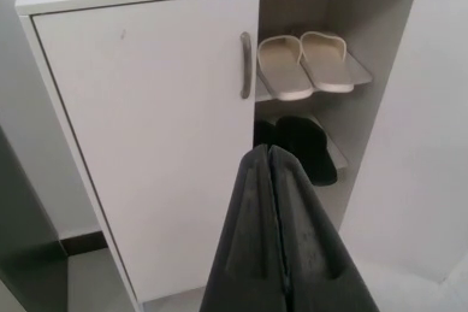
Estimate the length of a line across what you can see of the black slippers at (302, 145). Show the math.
Physical span ≈ 18.3 cm
Edges: (263, 120), (335, 167)
Span in pixels = √((335 − 263)² + (167 − 120)²) = 86 px
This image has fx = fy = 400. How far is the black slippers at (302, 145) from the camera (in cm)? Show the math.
Depth = focal length × physical span ÷ span in pixels = 400 × 18.3 ÷ 86 = 85.1 cm
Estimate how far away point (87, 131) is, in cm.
47.8
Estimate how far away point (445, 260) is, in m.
0.786
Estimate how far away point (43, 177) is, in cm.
84.6
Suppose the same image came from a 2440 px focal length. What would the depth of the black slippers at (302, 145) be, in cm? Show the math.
Depth = focal length × physical span ÷ span in pixels = 2440 × 18.3 ÷ 86 = 519.2 cm
